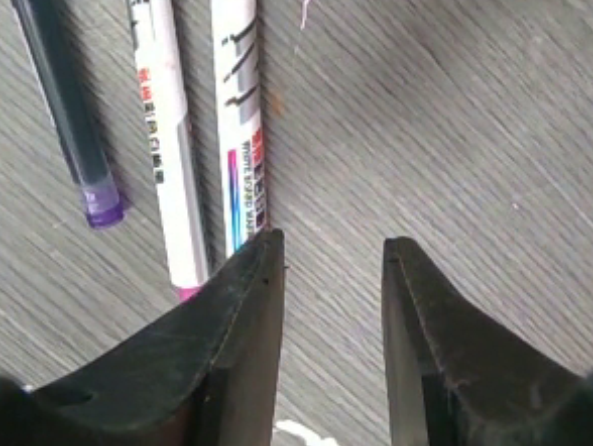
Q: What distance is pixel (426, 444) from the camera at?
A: about 75 mm
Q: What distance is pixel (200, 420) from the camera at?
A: about 73 mm
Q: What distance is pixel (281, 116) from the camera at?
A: about 194 mm
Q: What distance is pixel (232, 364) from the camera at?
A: about 87 mm
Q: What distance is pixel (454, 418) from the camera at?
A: about 67 mm
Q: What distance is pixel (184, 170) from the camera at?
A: about 195 mm
